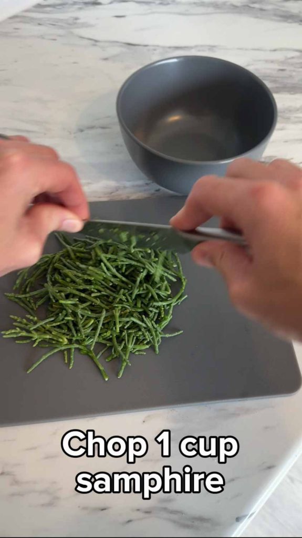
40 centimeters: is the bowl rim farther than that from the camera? Yes
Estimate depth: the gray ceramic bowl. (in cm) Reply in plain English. Approximately 95.1 centimeters.
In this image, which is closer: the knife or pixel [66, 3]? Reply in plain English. The knife, by the look of it.
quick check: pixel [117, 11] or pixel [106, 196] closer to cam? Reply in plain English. Going with pixel [106, 196].
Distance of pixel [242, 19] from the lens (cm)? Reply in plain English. 108.4 centimeters from the camera.
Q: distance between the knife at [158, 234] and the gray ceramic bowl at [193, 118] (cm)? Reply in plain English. 31.5 centimeters or so.
